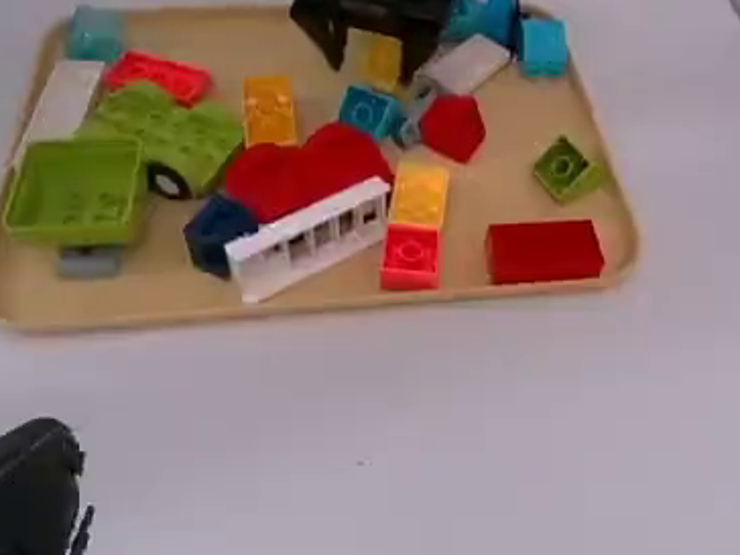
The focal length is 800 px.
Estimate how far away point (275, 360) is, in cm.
42.8
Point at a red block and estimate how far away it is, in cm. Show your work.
Location: (523, 251)
Opposite edges: (486, 255), (600, 249)
Size in the image = sqrt((600 - 486)^2 + (255 - 249)^2) = 114 px
Actual size ≈ 6.8 cm
Depth = focal length * actual size / size in the image = 800 * 6.8 / 114 = 47.7 cm
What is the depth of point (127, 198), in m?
0.456
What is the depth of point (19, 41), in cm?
57.9
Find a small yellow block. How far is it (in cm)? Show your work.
Location: (419, 200)
Opposite edges: (395, 191), (445, 199)
Size in the image = sqrt((445 - 395)^2 + (199 - 191)^2) = 51 px
Actual size ≈ 3.1 cm
Depth = focal length * actual size / size in the image = 800 * 3.1 / 51 = 48.6 cm
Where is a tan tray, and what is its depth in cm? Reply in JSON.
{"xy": [238, 41], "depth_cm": 59.3}
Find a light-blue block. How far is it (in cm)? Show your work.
Location: (545, 55)
Opposite edges: (543, 21), (543, 76)
Size in the image = 76 - 21 = 55 px
Actual size ≈ 4.0 cm
Depth = focal length * actual size / size in the image = 800 * 4.0 / 55 = 58.2 cm
